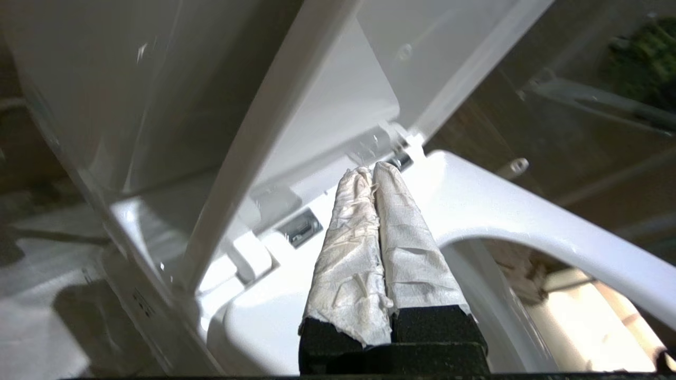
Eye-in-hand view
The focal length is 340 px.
Query: Give me the depth of the surface at (148, 332). Measure in meters. Just the number.
Result: 0.542
Query: The surface at (9, 200) is how far from the surface at (52, 252)? Measure in meters. Just the number.
Result: 0.108
Query: How far is the surface at (150, 329) from where the picture was taken? Measure in meters. Just the number.
Result: 0.537
Query: What's the distance to the surface at (9, 200) from the camera position? Measure in meters. Just the number.
Result: 0.548
Query: Estimate, in the real 3D scene, the distance from the surface at (135, 294) to the surface at (150, 329). Measure in meters. Just the number.
Result: 0.060
